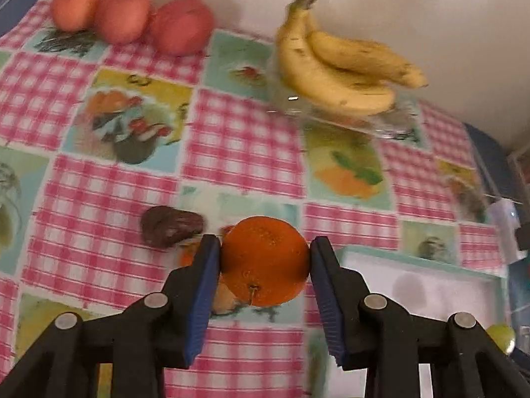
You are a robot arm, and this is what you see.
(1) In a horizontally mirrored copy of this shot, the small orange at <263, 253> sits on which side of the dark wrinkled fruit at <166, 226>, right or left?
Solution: Left
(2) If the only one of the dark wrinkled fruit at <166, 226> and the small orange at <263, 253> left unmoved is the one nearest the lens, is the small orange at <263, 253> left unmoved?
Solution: Yes
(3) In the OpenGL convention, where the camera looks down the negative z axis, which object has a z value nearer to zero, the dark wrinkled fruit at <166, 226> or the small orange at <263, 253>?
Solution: The small orange
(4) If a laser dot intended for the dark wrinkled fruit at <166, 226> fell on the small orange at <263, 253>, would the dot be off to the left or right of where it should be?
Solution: Right
